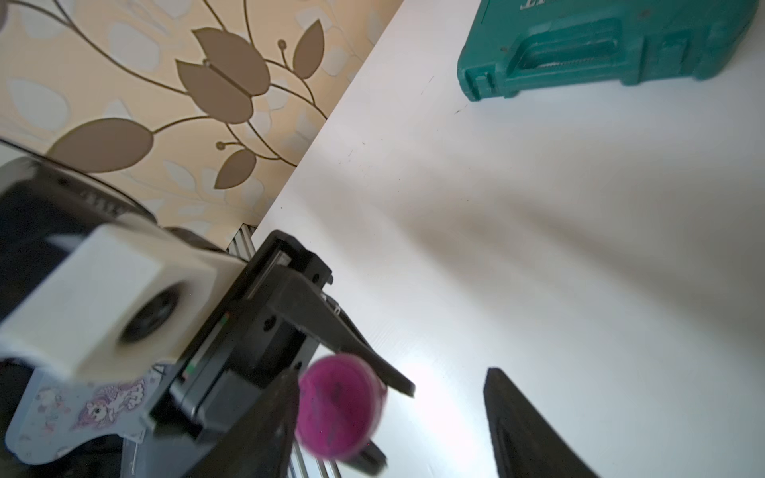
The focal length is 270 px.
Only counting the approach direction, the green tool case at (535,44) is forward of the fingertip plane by 278 millimeters.
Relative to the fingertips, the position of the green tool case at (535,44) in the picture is higher.
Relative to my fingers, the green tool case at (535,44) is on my right.
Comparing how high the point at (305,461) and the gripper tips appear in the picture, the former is lower.
